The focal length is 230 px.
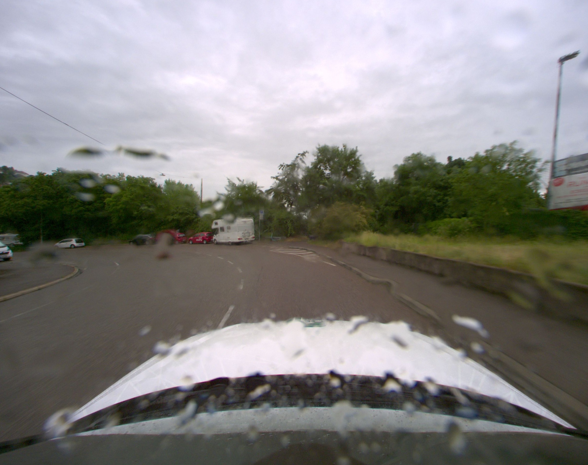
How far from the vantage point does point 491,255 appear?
5.24m

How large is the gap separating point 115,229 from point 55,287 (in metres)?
40.0

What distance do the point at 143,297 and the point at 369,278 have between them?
628cm

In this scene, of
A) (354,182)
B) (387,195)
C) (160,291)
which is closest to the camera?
(160,291)

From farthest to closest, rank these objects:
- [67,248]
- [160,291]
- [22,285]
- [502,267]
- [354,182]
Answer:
[67,248] > [354,182] > [22,285] > [160,291] > [502,267]

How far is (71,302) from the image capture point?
21.2 feet

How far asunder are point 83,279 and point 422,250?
14.6 m

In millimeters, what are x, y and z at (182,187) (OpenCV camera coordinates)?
(-32163, -12828, 69382)

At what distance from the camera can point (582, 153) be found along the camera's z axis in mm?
11728

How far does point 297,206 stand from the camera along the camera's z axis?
30873mm

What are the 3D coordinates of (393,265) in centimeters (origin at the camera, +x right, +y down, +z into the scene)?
(368, 122, 851)

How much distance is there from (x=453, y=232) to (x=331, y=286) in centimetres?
1261

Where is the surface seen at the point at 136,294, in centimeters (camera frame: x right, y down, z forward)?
(-454, 179, 700)

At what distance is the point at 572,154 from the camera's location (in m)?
12.1

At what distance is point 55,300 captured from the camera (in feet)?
23.0

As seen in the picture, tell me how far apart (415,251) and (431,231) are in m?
16.9

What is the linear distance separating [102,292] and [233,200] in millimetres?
25507

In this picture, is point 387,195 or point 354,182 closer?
point 354,182

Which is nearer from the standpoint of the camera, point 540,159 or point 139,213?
point 540,159

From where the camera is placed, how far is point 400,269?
7.72 meters

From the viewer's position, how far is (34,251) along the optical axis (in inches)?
1527

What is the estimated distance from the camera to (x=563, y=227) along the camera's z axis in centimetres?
1239

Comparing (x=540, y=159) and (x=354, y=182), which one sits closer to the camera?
(x=540, y=159)
